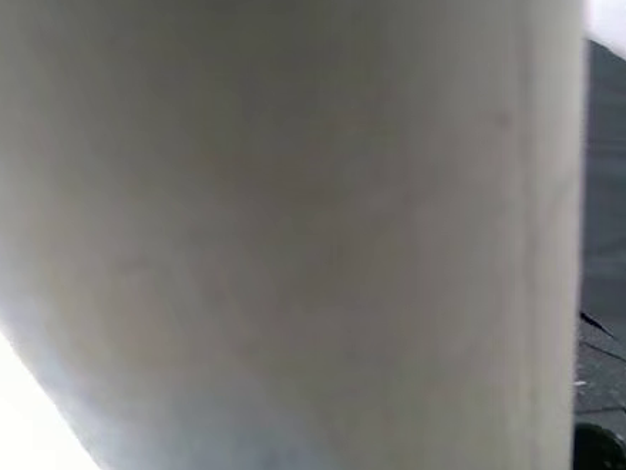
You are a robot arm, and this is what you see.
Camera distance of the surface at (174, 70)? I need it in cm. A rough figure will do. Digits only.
4

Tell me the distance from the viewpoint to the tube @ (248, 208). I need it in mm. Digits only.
45

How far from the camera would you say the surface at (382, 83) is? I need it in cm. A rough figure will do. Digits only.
4

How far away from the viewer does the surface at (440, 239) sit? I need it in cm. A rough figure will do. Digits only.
5

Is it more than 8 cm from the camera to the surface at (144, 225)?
no

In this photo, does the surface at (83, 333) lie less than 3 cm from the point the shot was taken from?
no

